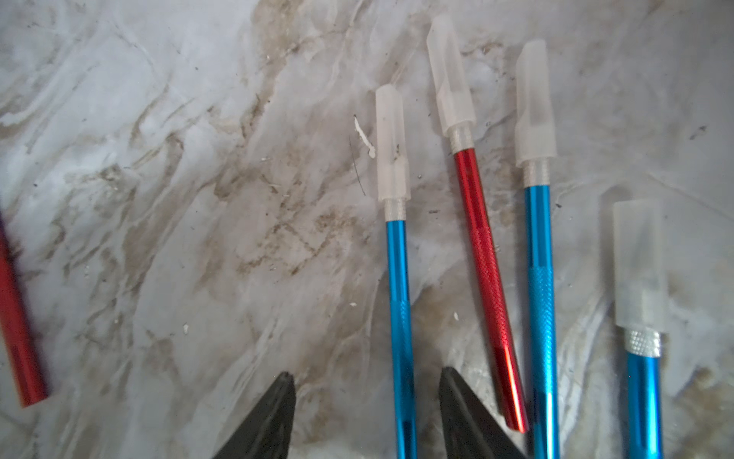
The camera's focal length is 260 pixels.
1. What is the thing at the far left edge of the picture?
It's the end of a red metallic rod, possibly a handle, that is partly out of view.
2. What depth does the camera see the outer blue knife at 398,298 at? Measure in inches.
4 in
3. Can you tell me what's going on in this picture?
Several slim red and blue metallic tools, most with visible translucent caps, lie on a marble-patterned surface, with two dark gripper fingers reaching in from the bottom.
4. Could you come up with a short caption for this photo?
Capped red and blue craft knives laid out on a marbled surface.
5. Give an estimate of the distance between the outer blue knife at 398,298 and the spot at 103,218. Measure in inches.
6 in
